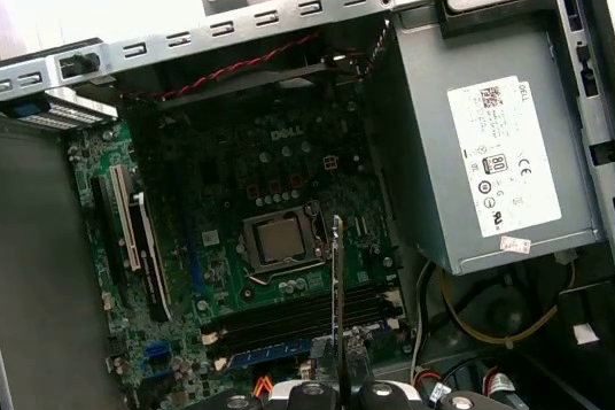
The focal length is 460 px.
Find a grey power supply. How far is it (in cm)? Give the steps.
Position in the image: (490, 191)
Edge pixels: (459, 37), (505, 263)
Span in the image = sqrt((505 - 459)^2 + (263 - 37)^2) = 231 px
True span ≈ 11.9 cm
Depth = focal length * true span / span in the image = 460 * 11.9 / 231 = 23.7 cm
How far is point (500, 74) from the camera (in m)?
0.234
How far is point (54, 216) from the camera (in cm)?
34.3
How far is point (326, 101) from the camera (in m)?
0.377
